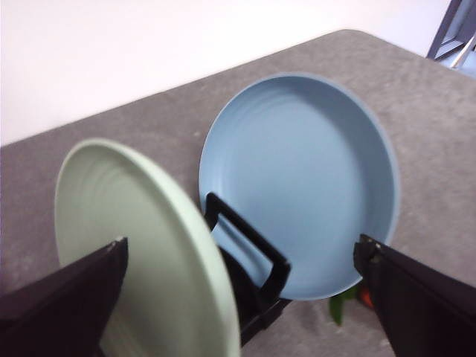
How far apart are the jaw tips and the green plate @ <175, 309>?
105 millimetres away.

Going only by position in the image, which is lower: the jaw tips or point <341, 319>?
Point <341, 319> is lower in the image.

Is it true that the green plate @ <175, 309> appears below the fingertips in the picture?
Yes.

